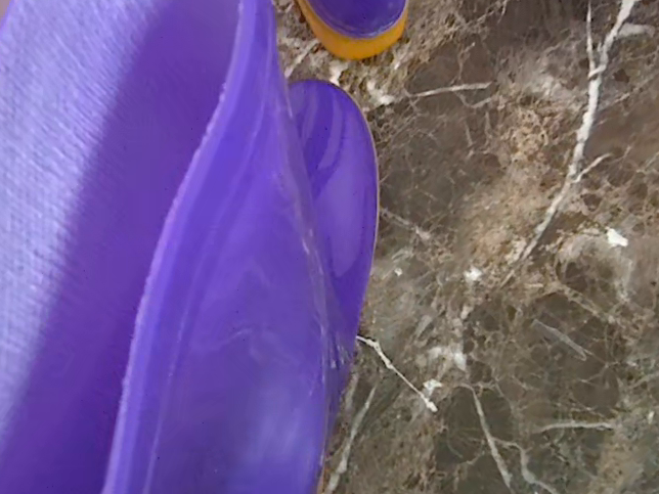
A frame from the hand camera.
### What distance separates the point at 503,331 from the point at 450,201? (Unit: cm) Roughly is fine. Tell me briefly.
Just about 7 cm.

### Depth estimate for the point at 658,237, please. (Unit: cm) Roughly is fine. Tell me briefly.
38 cm, roughly.

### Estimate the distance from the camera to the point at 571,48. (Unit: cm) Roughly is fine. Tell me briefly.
About 42 cm from the camera.

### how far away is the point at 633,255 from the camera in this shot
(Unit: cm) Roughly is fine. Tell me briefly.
It's 38 cm away.

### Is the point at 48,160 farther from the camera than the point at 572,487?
no

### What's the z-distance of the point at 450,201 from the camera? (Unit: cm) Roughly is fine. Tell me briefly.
39 cm or so.

